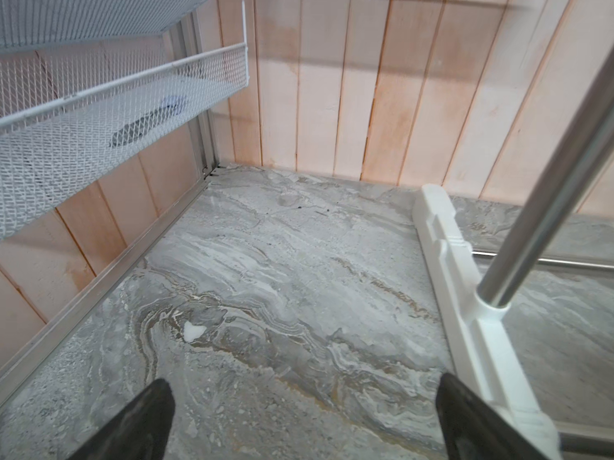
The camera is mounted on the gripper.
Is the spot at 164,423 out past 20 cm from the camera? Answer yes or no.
no
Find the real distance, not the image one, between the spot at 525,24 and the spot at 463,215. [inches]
8.5 in
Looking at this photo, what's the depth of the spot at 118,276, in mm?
284 mm
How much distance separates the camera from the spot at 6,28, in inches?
7.2 in
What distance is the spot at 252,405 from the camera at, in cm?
20.2 cm
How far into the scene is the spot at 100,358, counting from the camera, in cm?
22.3 cm
